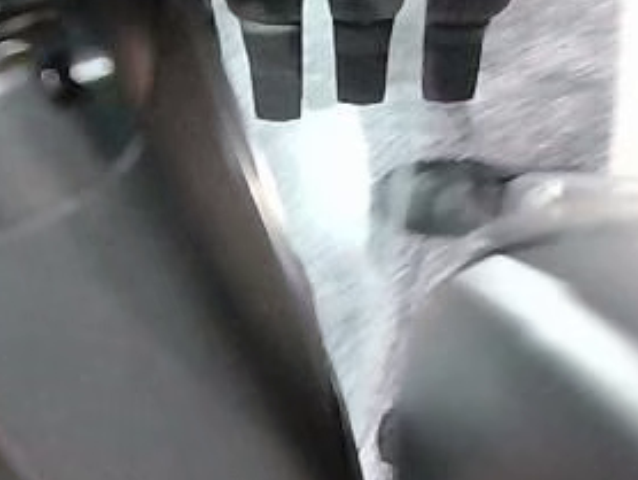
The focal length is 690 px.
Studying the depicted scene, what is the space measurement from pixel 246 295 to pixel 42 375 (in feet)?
0.069

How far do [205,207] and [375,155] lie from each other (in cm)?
53.7

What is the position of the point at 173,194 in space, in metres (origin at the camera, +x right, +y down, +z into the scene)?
(-0.013, -0.004, 0.062)

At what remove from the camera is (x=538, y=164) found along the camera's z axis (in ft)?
1.894

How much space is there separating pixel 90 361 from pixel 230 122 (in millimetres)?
28

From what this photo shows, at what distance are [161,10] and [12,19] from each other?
1.3cm

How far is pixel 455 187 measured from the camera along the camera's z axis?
582 mm

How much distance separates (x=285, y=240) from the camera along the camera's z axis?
0.296 ft

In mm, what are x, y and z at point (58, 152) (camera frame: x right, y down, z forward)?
(-21, -7, 53)

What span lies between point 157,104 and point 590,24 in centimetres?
57.6

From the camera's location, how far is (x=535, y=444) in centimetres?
9.5

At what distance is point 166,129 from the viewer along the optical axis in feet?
0.197

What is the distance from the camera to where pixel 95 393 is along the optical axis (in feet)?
0.230

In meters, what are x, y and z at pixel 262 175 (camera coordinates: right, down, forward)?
(-0.007, -0.008, 0.087)

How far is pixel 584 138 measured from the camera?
572 mm

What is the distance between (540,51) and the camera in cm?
56.4

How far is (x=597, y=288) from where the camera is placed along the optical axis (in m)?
0.109

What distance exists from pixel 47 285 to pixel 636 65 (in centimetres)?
59.2
